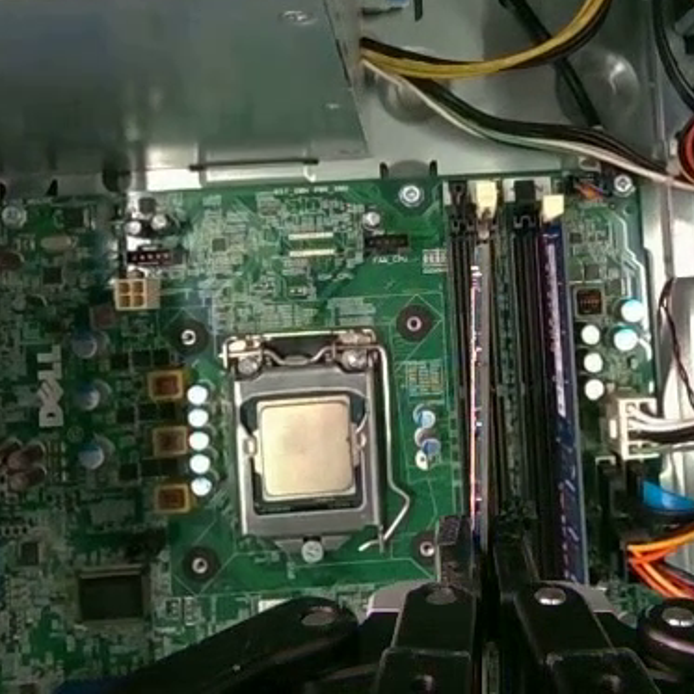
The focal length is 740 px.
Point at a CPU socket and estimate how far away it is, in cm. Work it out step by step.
Position in the image: (309, 391)
Edges: (303, 334), (319, 538)
Span in the image = sqrt((319 - 303)**2 + (538 - 334)**2) = 205 px
Physical span ~ 6.7 cm
Depth = focal length * physical span / span in the image = 740 * 6.7 / 205 = 24.2 cm
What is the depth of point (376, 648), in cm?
9.7
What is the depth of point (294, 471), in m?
0.239
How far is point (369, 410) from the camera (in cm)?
24.2
